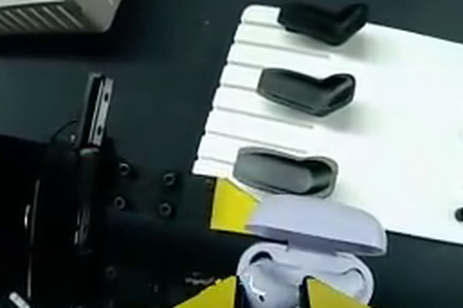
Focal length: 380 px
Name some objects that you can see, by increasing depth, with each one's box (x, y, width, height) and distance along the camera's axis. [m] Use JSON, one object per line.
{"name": "black plastic part", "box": [232, 148, 105, 50], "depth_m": 0.247}
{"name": "black plastic part", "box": [258, 68, 97, 49], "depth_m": 0.253}
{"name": "black plastic part", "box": [279, 4, 90, 43], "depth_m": 0.271}

